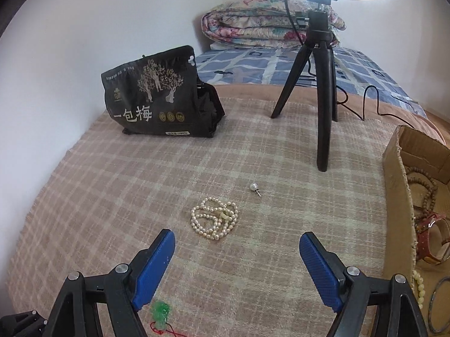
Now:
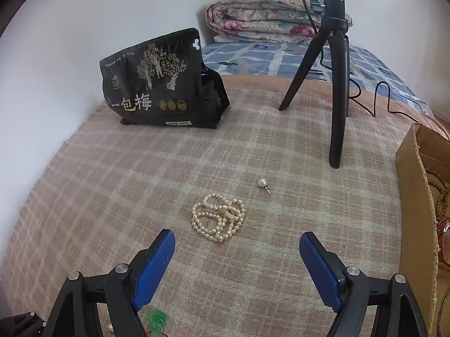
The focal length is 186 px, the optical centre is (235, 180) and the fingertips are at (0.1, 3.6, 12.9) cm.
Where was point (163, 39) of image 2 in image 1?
[161, 55]
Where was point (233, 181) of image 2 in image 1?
[227, 186]
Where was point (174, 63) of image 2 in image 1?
[171, 78]
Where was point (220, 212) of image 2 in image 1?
[216, 213]
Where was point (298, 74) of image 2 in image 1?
[288, 83]
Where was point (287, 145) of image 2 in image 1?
[277, 151]
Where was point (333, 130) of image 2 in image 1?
[319, 136]
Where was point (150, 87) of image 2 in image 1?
[150, 100]
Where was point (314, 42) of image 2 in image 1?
[300, 53]
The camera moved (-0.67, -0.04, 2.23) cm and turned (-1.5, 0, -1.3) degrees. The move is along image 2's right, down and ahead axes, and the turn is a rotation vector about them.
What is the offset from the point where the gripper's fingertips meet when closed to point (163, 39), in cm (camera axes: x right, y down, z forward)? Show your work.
In image 1: (161, 55)
Lens distortion: too large to triangulate
Depth by eye ~ 17.2 cm
Right of the camera ~ -9.1 cm
Down from the camera ~ -18.0 cm
Offset = (right, down, depth) - fingertips = (-9.1, -18.0, 17.2) - (0.1, 3.6, 12.9) = (-9.2, -21.6, 4.3) cm
Would closing now pinch that exact spot? no
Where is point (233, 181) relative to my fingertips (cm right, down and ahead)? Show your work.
In image 1: (227, 186)
Lens distortion: small
Without the rotation = (227, 186) rotated by (1.5, 0, 1.3) degrees = (227, 181)
Parallax in x = 227 - 233 = -6 px, too small to triangulate
Depth by eye ~ 19.6 cm
Right of the camera = (x - centre x) * depth / focal length = (233 - 235) * 19.6 / 186 = -0.2 cm
Down from the camera = (y - centre y) * depth / focal length = (181 - 180) * 19.6 / 186 = 0.1 cm
Offset = (right, down, depth) - fingertips = (-0.2, 0.1, 19.6) - (0.1, 3.6, 12.9) = (-0.3, -3.5, 6.7) cm
Would closing now pinch that exact spot? no
